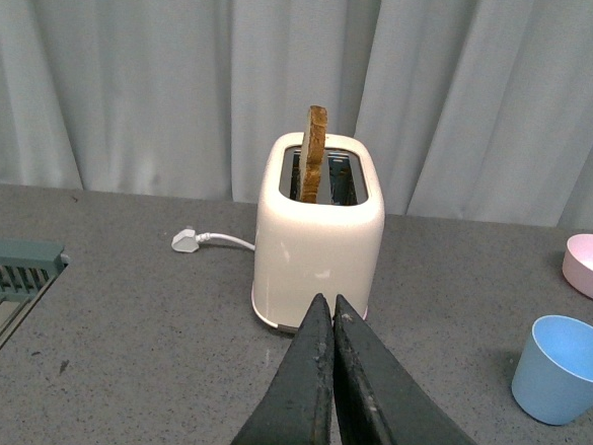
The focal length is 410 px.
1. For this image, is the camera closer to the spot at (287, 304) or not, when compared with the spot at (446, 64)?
Yep
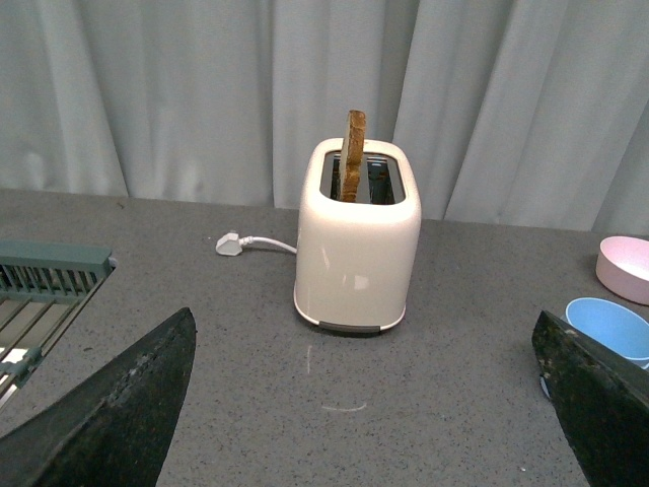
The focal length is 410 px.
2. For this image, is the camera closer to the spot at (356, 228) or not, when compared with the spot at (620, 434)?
Nope
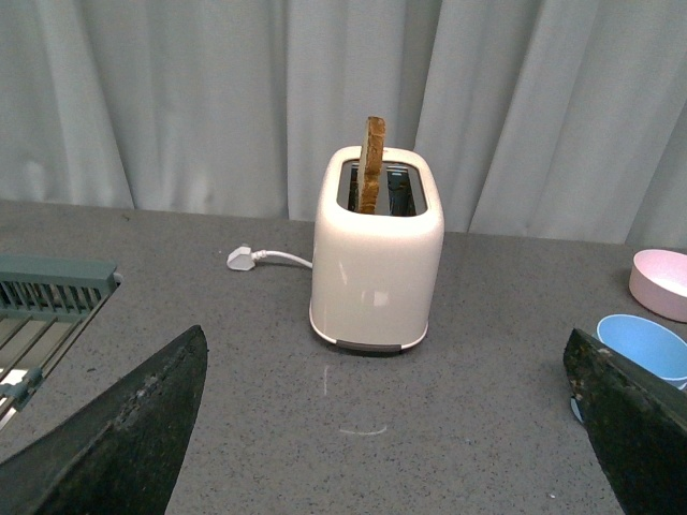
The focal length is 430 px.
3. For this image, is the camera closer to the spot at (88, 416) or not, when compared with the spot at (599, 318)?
Yep
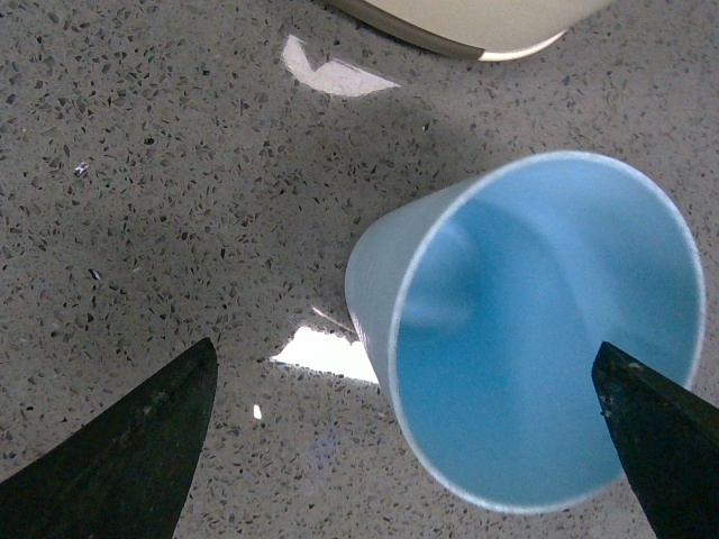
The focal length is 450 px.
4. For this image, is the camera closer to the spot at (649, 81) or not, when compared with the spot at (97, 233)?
Nope
